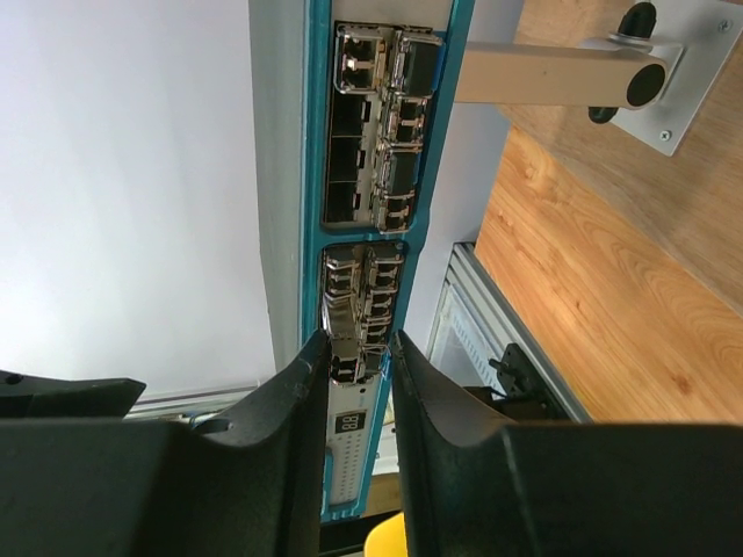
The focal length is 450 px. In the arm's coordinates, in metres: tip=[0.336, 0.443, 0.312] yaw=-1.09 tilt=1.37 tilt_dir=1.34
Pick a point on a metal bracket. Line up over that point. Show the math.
Metal bracket: pixel (708, 26)
Where the gripper would land: right of the image
Offset right in the image ≈ -0.125 m
Offset up in the image ≈ 0.163 m
Image right, in the arm's axes = (cos(yaw), sin(yaw)) = (cos(-1.09), sin(-1.09)) = (0.462, -0.887)
Image up, in the arm's axes = (-sin(yaw), cos(yaw)) = (0.887, 0.462)
Move = offset right · image right + offset up · image up = -0.125 · (0.462, -0.887) + 0.163 · (0.887, 0.462) = (0.087, 0.186) m
Target = tip + move = (0.336, 0.443) + (0.087, 0.186) = (0.423, 0.629) m
Length of the move = √(0.087² + 0.186²) = 0.205 m
Lined up before the move (within 0.02 m)? 0.205 ≥ 0.02, so no
